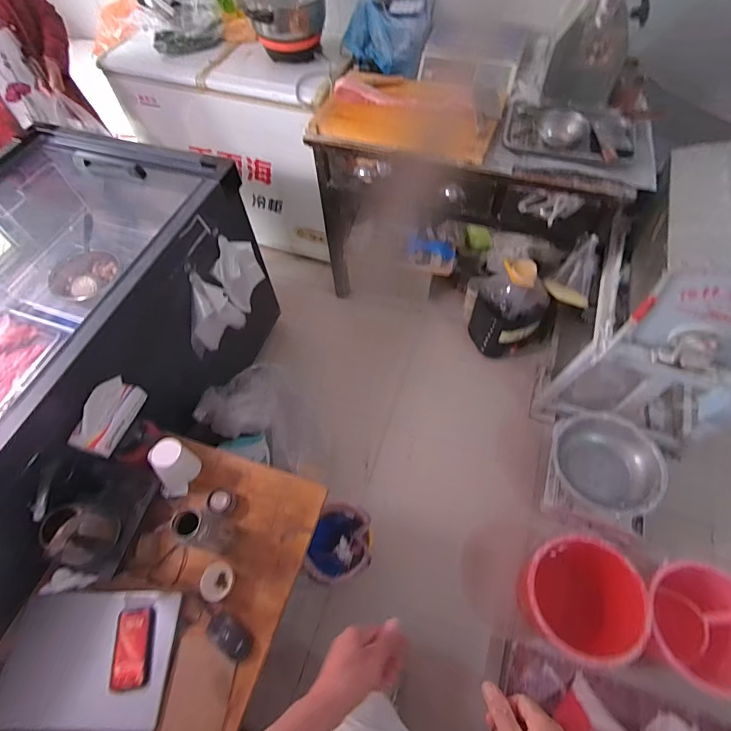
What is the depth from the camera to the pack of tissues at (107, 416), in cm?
99.4
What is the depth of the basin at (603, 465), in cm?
144.3
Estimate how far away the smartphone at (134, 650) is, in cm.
90.0
